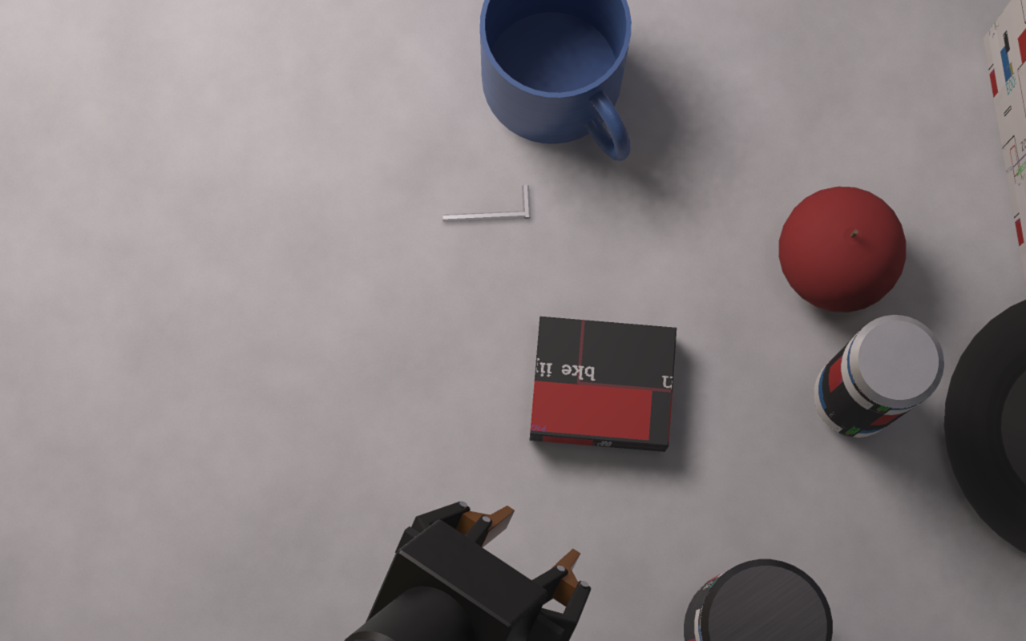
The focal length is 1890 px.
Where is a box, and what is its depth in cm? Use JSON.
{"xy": [603, 384], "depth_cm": 116.0}
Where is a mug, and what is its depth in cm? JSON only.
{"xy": [557, 64], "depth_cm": 122.5}
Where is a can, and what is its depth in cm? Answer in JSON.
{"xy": [878, 376], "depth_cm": 105.5}
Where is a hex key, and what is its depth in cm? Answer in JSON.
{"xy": [495, 215], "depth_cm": 120.5}
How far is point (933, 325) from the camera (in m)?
1.197
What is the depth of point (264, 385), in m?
1.188
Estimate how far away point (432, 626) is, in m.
0.892
